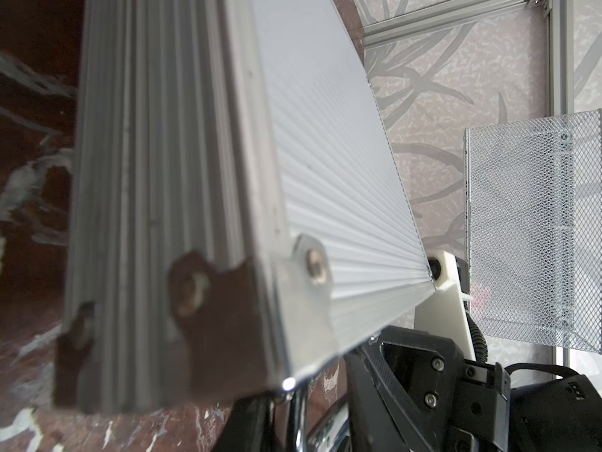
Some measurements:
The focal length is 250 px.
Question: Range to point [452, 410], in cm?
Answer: 15.4 centimetres

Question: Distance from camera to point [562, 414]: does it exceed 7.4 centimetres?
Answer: yes

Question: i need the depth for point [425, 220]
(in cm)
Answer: 55.6 centimetres

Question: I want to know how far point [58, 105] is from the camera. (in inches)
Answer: 4.3 inches

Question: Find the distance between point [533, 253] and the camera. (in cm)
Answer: 43.8 centimetres

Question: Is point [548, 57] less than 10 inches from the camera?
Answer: no

